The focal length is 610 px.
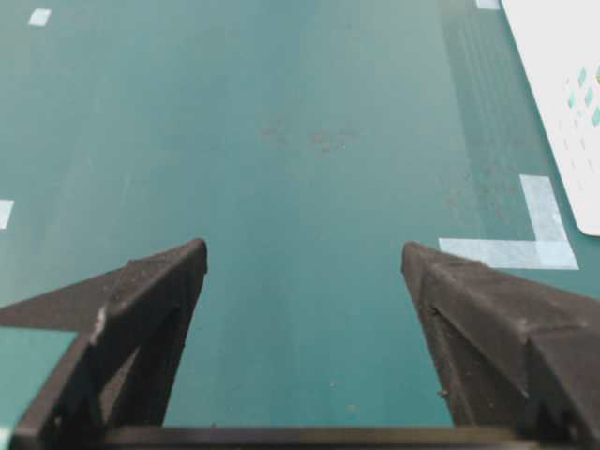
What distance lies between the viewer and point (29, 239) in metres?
0.299

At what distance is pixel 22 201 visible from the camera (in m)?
0.313

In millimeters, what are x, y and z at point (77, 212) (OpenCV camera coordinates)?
(-112, -11, 312)

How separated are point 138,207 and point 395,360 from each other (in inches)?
5.96

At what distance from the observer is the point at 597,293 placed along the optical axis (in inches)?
12.34

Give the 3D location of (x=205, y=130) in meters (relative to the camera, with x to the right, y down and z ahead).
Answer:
(-0.053, -0.060, 0.356)

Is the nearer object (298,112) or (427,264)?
(427,264)

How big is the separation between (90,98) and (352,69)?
16.8cm

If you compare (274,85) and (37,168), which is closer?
(37,168)

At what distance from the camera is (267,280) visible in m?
0.298

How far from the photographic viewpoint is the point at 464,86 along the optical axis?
404mm

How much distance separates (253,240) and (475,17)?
0.268 metres

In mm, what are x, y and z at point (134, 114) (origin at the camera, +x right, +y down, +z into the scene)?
(-95, -70, 358)

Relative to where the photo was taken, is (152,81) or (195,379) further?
(152,81)

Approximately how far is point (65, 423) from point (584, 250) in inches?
12.31

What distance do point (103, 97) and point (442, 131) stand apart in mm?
207

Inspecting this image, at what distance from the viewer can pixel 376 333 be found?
0.287 m

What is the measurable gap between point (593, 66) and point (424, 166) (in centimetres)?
11.7

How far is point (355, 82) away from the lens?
39.6cm

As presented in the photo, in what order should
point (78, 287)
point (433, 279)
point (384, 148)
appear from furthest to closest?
point (384, 148) → point (433, 279) → point (78, 287)

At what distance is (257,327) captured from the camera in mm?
282

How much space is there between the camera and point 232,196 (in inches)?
12.93

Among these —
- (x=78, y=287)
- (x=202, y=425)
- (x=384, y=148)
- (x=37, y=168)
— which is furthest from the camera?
(x=384, y=148)
